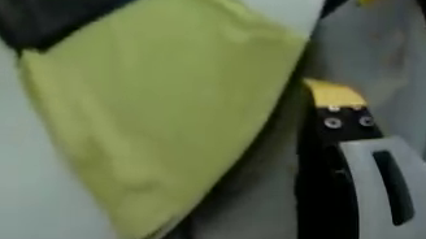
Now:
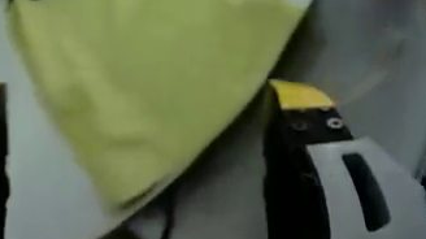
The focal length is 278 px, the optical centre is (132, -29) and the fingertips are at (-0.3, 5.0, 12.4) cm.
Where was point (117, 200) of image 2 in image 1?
[134, 237]
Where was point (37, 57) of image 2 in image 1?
[49, 111]
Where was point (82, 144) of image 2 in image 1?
[99, 191]
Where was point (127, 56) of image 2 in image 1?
[135, 104]
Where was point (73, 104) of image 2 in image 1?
[86, 153]
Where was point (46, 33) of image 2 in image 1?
[56, 87]
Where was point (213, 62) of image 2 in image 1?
[218, 103]
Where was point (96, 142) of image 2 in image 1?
[112, 188]
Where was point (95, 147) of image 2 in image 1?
[111, 193]
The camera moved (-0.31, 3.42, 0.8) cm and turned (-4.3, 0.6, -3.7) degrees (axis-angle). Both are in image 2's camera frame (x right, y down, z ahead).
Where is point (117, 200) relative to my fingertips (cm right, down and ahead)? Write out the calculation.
Same point in image 1: (134, 237)
Lens distortion: too large to triangulate
Depth by eye: about 15.5 cm
Right of the camera: about -1.2 cm
Down from the camera: about 17.2 cm
From the fingertips = (right, down, depth) - fingertips = (-1.2, 17.2, 15.5) - (-0.3, 5.0, 12.4) = (-0.9, 12.2, 3.1) cm
Between the fingers? no
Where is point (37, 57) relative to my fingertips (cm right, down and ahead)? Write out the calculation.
Same point in image 1: (49, 111)
Lens distortion: too large to triangulate
Depth by eye: about 24.4 cm
Right of the camera: about -9.1 cm
Down from the camera: about 8.2 cm
From the fingertips = (right, down, depth) - fingertips = (-9.1, 8.2, 24.4) - (-0.3, 5.0, 12.4) = (-8.8, 3.2, 12.0) cm
Between the fingers? no
